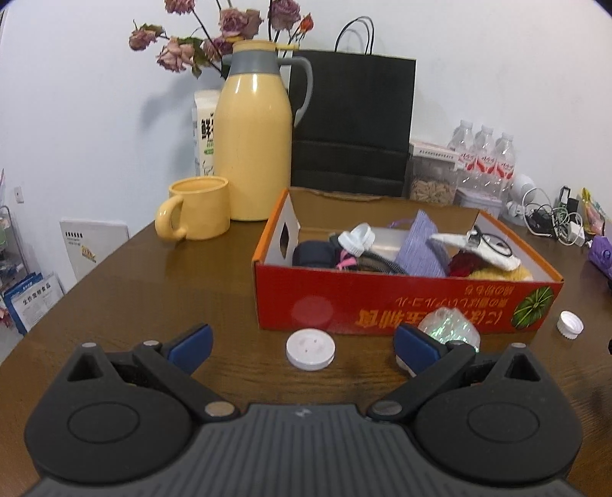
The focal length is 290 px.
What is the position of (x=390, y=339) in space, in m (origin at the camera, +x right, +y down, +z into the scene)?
(0.080, 0.078, 0.249)

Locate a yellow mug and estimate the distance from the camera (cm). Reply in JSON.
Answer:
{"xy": [199, 214], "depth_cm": 39.3}

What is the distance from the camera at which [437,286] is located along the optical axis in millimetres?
217

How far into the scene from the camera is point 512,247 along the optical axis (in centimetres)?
31.8

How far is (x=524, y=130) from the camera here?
54.4cm

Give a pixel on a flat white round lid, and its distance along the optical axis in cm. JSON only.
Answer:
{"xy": [310, 350], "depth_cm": 22.5}

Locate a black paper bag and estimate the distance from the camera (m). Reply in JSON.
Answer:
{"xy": [352, 122], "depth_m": 0.525}

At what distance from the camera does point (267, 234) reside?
267 millimetres

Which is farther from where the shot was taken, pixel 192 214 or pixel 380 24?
pixel 380 24

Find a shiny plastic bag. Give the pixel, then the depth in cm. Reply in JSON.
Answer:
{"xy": [451, 329], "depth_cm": 17.8}

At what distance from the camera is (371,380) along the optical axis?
20.8 centimetres

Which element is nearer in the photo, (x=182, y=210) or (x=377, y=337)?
(x=377, y=337)

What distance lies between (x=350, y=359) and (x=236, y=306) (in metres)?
0.128

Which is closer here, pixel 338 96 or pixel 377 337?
pixel 377 337

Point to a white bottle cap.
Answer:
[570, 324]

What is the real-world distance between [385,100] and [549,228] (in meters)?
0.558

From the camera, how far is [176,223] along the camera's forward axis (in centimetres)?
39.1

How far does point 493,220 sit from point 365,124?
310mm

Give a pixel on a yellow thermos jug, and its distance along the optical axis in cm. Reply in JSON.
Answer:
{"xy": [252, 140], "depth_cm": 42.0}

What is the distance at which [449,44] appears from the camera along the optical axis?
485 mm

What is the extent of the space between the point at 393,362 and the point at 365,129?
1.510 feet

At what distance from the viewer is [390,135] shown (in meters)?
0.519

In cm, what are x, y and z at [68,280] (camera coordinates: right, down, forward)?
(-111.8, 11.8, 101.2)
